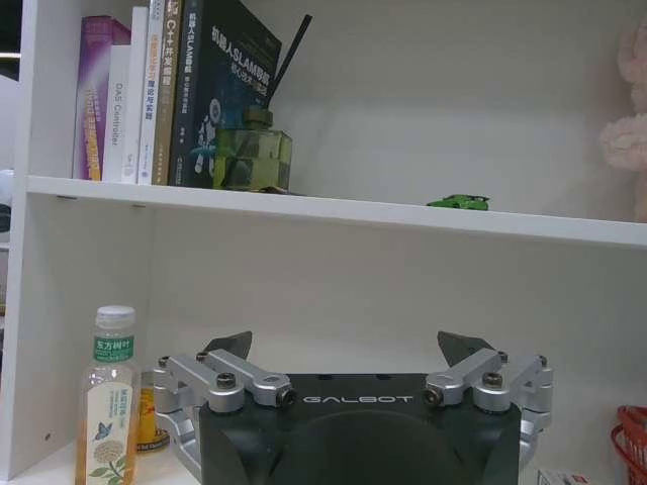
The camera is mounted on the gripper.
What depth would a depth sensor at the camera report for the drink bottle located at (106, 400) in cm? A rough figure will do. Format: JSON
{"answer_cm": 43}
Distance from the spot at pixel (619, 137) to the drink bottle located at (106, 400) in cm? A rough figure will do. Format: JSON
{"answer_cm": 63}
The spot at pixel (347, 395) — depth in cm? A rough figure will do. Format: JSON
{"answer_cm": 13}
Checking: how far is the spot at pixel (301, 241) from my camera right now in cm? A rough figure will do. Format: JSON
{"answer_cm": 62}
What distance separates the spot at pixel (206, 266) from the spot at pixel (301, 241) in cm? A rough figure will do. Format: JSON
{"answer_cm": 16}
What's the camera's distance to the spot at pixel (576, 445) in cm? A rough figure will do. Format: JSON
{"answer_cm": 56}
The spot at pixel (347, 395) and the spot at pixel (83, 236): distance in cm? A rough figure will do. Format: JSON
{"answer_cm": 51}
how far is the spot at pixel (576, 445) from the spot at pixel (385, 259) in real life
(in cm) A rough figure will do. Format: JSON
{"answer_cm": 38}
